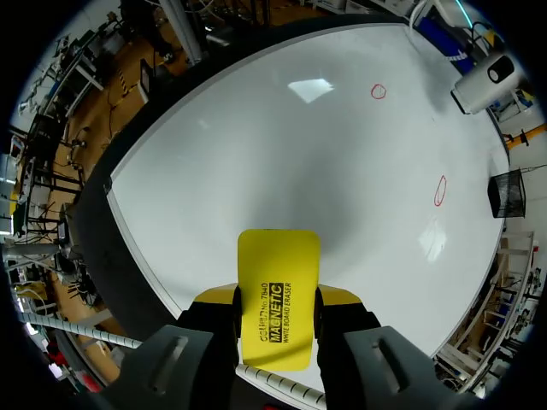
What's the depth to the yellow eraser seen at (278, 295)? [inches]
I'd estimate 3.5 inches.
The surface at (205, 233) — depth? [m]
0.166 meters, roughly.
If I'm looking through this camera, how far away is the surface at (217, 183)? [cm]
17.0 centimeters.
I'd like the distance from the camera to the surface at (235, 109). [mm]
That's 177 millimeters.
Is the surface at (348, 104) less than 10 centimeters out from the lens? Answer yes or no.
No
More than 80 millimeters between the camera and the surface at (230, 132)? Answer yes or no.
Yes
